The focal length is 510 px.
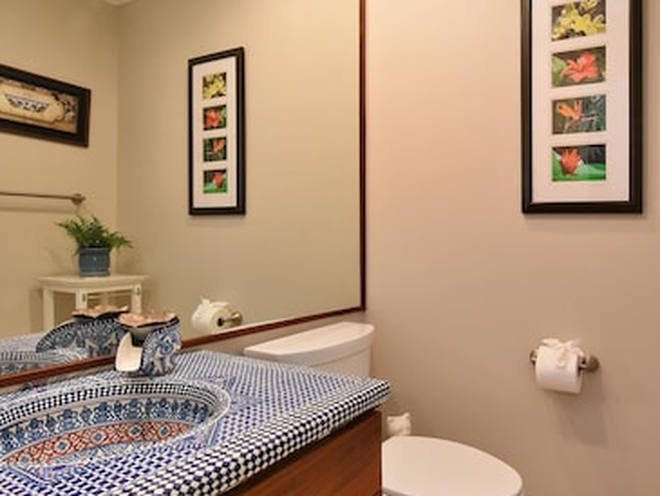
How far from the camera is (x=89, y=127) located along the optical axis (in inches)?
50.9

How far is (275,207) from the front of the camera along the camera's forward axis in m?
1.84

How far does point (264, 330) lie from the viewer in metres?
1.68

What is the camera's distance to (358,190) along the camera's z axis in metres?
2.01

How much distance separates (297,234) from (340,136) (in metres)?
0.43

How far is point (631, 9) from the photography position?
1373 millimetres

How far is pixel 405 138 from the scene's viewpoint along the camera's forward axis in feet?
6.23

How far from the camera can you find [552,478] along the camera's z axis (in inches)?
63.7

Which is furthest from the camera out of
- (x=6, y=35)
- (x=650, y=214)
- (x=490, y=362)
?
(x=490, y=362)

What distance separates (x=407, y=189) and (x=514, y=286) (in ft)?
1.79

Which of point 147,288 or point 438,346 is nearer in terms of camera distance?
point 147,288

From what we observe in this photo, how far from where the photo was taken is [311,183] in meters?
1.92

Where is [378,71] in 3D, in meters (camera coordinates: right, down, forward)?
(0.20, -0.70, 1.97)

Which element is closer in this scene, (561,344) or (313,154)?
(561,344)

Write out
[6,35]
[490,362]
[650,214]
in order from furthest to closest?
[490,362] > [650,214] > [6,35]

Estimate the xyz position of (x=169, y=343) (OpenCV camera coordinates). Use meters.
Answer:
(-0.35, 0.21, 1.21)

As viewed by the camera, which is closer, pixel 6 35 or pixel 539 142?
pixel 6 35

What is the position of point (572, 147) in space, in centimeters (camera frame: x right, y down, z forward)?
(78, -32, 150)

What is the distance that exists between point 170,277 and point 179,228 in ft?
0.44

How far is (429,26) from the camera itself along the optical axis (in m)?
1.82

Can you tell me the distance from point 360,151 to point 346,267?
0.46m

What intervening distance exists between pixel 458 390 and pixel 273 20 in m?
1.46

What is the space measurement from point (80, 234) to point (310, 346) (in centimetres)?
71
